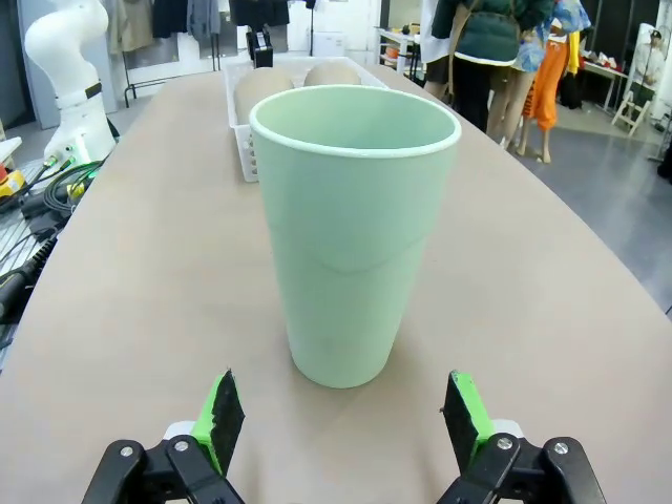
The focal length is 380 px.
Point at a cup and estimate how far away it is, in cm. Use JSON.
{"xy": [353, 230], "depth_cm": 14.1}
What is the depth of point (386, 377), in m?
0.240
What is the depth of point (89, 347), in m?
0.241
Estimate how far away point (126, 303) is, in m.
0.276
